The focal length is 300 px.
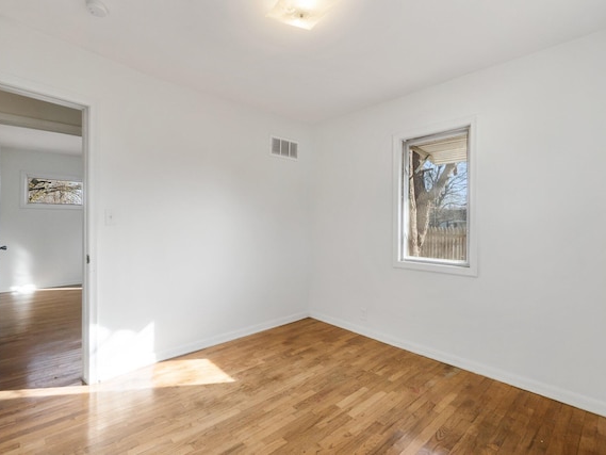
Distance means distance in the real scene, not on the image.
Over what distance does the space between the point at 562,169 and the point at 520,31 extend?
1020mm

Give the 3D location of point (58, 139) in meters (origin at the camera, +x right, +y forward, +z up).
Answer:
(-4.04, 4.97, 1.46)

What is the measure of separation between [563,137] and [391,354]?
7.53 ft

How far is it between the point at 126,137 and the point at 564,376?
388 centimetres

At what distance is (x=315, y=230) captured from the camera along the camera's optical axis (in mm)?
4088

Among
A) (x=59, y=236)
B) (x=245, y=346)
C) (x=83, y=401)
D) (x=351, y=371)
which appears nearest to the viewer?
(x=83, y=401)

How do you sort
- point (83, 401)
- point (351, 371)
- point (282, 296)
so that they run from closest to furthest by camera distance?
point (83, 401)
point (351, 371)
point (282, 296)

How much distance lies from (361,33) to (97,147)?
2191 millimetres

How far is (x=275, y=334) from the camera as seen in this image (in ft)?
11.5

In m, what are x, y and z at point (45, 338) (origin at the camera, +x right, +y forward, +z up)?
(-2.80, 3.28, -1.20)

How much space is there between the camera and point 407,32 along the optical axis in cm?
211

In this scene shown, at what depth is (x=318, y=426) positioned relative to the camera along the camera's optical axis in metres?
1.92

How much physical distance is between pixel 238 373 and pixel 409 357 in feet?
5.31

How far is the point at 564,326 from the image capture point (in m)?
2.24

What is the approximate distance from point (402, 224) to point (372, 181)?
1.94 feet

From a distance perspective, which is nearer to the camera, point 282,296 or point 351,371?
point 351,371

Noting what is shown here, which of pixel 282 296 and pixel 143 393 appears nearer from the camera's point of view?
pixel 143 393

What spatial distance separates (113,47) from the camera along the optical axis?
2.31 meters

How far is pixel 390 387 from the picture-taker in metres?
2.40

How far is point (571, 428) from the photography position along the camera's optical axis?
1935 mm

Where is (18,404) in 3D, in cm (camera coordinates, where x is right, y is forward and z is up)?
(-196, 208, -122)

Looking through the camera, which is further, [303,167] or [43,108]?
[303,167]

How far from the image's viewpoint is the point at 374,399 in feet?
7.33
